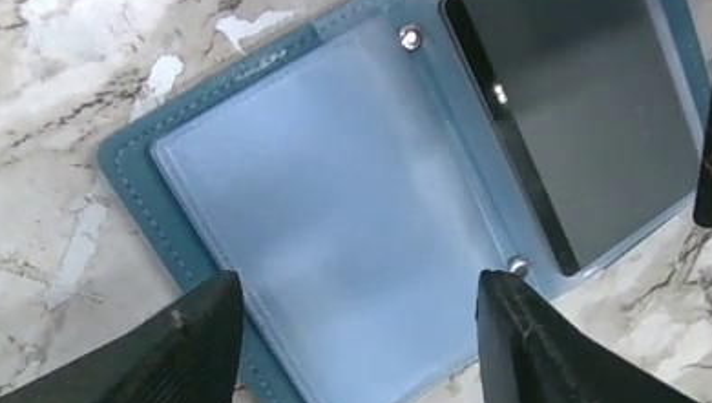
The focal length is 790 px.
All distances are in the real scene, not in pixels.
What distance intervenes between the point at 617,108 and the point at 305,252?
0.094 meters

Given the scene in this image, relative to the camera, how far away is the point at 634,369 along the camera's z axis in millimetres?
94

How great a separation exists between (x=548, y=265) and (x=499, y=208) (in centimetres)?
2.5

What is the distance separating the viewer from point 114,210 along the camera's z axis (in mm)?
184

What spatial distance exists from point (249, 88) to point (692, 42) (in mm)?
127

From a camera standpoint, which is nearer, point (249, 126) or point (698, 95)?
point (249, 126)

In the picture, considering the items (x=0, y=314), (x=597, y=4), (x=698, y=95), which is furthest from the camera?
(x=698, y=95)

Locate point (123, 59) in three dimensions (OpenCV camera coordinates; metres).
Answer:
(-0.051, -0.031, 0.177)

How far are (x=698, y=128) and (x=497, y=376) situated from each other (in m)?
0.144

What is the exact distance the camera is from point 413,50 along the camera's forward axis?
194 millimetres

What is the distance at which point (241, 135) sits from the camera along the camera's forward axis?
187mm

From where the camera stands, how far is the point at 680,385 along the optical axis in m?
0.258

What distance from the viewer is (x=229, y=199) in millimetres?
188

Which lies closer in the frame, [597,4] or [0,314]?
[0,314]

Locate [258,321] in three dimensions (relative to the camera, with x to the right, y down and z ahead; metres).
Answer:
(-0.023, 0.029, 0.194)

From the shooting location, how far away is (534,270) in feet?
0.715

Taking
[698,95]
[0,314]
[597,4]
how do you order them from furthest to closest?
[698,95]
[597,4]
[0,314]

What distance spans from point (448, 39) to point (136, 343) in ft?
0.391

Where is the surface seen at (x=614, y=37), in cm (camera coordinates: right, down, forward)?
(6.9, -4.4, 20.8)

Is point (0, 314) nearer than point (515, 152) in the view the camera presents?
Yes

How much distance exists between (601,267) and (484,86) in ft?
0.221

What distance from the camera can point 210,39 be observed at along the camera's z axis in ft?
0.598

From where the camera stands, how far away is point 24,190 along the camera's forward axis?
0.176 meters
